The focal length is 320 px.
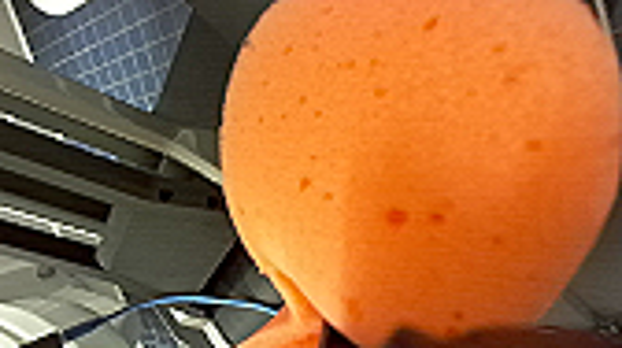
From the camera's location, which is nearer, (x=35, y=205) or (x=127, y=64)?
(x=35, y=205)

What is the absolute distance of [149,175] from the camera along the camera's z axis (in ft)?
0.723

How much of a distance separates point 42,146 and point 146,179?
0.061m

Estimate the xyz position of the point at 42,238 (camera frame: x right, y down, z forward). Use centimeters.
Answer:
(-19.6, 4.7, 24.2)

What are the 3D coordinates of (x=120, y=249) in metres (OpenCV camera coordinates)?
(-0.134, 0.054, 0.237)

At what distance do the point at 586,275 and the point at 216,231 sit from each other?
0.259m

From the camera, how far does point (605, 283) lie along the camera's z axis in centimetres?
21.3

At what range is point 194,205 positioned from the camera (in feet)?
0.725

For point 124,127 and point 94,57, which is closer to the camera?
point 124,127

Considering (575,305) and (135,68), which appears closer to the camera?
(575,305)

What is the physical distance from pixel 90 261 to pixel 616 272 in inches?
14.65

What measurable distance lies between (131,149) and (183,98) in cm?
22.3

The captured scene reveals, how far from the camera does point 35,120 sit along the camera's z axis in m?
0.216

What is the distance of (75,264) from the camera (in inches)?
9.65

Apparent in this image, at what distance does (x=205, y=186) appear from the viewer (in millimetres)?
232

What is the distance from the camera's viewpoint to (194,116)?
1.405 feet

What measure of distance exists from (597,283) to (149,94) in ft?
2.841

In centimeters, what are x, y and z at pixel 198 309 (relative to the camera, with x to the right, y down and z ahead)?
(-9.3, 11.8, 28.8)

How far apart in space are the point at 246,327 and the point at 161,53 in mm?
681

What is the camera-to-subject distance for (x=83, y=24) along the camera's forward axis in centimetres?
83.3

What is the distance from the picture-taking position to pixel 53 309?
576mm
